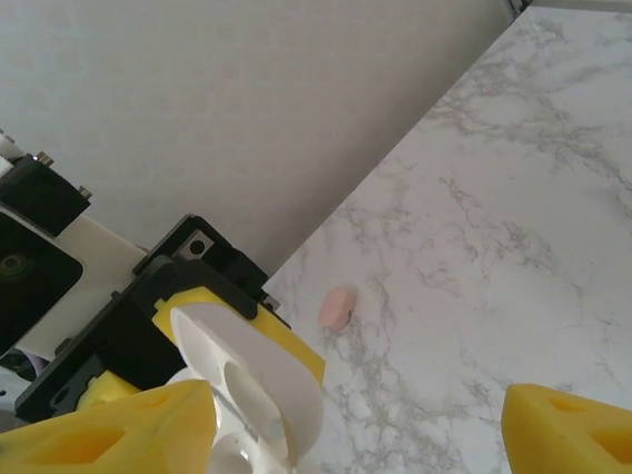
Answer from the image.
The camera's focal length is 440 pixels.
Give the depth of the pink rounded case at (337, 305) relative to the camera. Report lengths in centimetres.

Its depth is about 59 cm.

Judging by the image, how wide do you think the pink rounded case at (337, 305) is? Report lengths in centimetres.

The pink rounded case at (337, 305): about 4 cm.

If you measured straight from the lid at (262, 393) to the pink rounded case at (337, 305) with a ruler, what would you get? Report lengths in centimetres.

Straight line: 50 cm.

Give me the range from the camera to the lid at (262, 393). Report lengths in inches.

Approximately 4 in.

